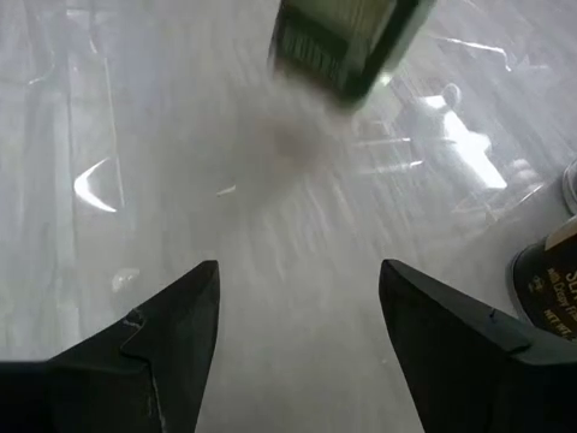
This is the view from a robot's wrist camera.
> Along the viewing direction, how far away is the point at (307, 315) (millimetres)? Tell me briefly.
About 128 mm.
> Let me know whether the point at (421, 185) is farther from the camera than 70 mm. (Y/N)
Y
> Could you tell me how far apart the point at (335, 304) and the point at (251, 260) really are (millimetres)? Tell me briefly.
roughly 32 mm
> what depth is the point at (307, 391) at
[millimetres] Tell me briefly.
Looks like 115 mm.
> How far away from the viewer does the point at (335, 304) sit (millimetres)? Tell me briefly.
About 132 mm.
